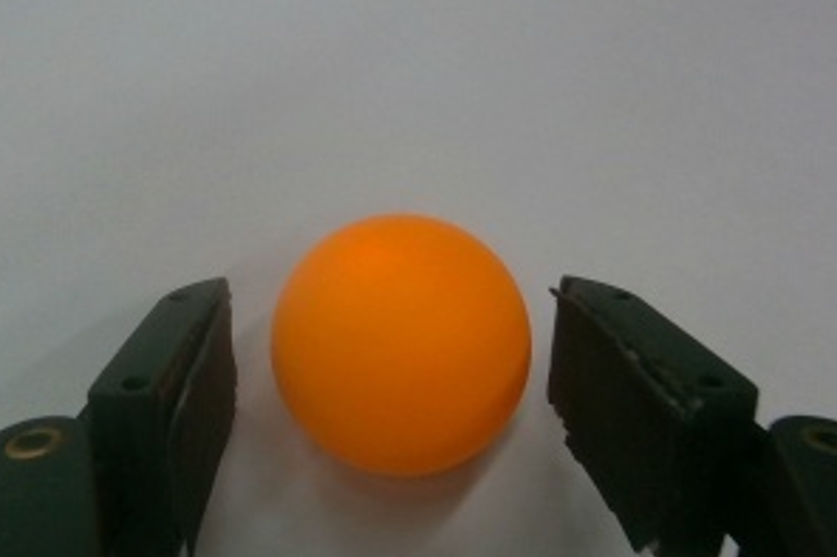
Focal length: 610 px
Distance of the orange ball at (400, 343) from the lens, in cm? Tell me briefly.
The orange ball at (400, 343) sits 7.9 cm from the camera.
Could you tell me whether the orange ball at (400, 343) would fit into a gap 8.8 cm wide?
Yes
